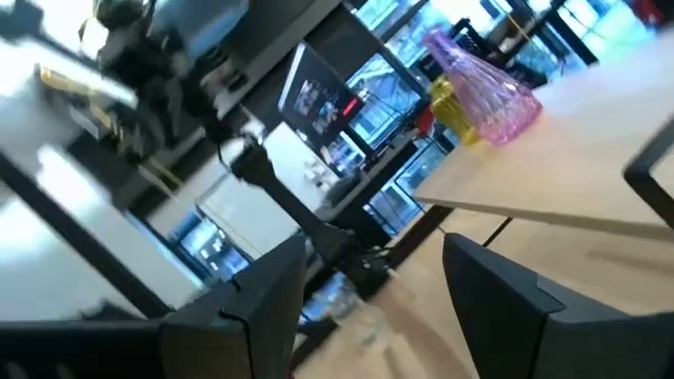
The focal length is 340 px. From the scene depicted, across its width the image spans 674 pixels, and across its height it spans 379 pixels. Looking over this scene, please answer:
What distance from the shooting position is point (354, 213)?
45.50 inches

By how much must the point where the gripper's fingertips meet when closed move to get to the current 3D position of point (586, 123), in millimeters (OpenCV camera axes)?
(180, -70, 156)

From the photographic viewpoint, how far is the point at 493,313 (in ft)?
0.248

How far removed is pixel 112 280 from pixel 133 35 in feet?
1.794

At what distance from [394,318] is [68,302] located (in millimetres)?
3537

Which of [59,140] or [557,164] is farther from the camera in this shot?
[59,140]

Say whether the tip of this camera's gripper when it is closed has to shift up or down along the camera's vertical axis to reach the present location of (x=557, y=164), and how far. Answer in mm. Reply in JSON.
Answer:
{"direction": "up", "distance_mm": 37}

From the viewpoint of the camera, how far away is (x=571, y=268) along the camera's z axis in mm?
370

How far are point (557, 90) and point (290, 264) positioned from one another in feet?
1.312

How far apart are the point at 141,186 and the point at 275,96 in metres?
1.632

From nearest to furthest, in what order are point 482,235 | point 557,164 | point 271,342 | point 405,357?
point 271,342 < point 557,164 < point 405,357 < point 482,235

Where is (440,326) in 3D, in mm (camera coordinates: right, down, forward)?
(135, 192, 473)

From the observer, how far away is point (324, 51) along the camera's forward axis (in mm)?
3775

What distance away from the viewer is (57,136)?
316.7 cm

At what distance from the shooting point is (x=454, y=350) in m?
0.415

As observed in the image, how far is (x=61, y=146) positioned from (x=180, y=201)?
3.922 ft

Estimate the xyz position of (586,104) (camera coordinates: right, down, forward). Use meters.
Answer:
(0.208, -0.073, 0.291)

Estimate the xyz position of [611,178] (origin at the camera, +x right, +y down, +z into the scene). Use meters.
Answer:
(0.154, -0.006, 0.194)

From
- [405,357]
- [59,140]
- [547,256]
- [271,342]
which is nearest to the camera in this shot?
[271,342]

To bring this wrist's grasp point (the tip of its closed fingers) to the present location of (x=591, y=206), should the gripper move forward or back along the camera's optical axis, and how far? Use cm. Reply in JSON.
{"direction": "forward", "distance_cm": 8.0}

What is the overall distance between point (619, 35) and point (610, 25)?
241mm

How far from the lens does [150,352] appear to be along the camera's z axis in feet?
0.117

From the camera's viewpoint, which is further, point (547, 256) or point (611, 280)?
point (547, 256)

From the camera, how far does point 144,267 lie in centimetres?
334.6

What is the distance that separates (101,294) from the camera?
10.137ft

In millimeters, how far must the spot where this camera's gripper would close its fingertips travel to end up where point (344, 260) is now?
670

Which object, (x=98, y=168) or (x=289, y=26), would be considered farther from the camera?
(x=289, y=26)
